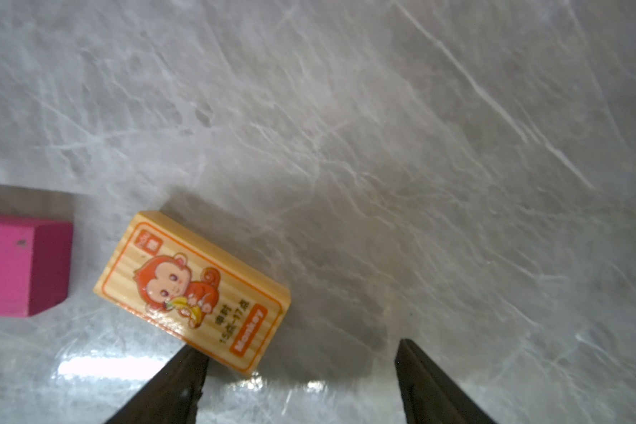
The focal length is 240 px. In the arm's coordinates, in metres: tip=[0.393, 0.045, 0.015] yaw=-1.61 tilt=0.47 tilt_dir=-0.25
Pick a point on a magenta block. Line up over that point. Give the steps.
Magenta block: pixel (15, 252)
Spot straight below the gripper: (301, 343)
Gap right in the picture ~ -0.093 m
Gap up in the picture ~ 0.038 m
Picture right, in the arm's axes = (cos(yaw), sin(yaw)) = (cos(-1.61), sin(-1.61)) = (-0.039, -0.999)
Picture up, in the arm's axes = (-sin(yaw), cos(yaw)) = (0.999, -0.039)
Move = gap right * picture right + gap up * picture up = -0.093 * (-0.039, -0.999) + 0.038 * (0.999, -0.039) = (0.042, 0.091) m
New position = tip + move = (0.393, 0.045) + (0.042, 0.091) = (0.435, 0.136) m
Length of the move = sqrt(0.042**2 + 0.091**2) = 0.100 m
Lined up before moving (within 0.02 m)? 0.100 >= 0.02, so no
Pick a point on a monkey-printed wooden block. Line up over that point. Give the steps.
Monkey-printed wooden block: pixel (175, 280)
Spot straight below the gripper: (301, 343)
Gap right in the picture ~ -0.044 m
Gap up in the picture ~ 0.029 m
Picture right, in the arm's axes = (cos(yaw), sin(yaw)) = (cos(-1.61), sin(-1.61)) = (-0.039, -0.999)
Picture up, in the arm's axes = (-sin(yaw), cos(yaw)) = (0.999, -0.039)
Move = gap right * picture right + gap up * picture up = -0.044 * (-0.039, -0.999) + 0.029 * (0.999, -0.039) = (0.031, 0.043) m
New position = tip + move = (0.393, 0.045) + (0.031, 0.043) = (0.424, 0.088) m
Length of the move = sqrt(0.031**2 + 0.043**2) = 0.053 m
Lined up before moving (within 0.02 m)? 0.053 >= 0.02, so no
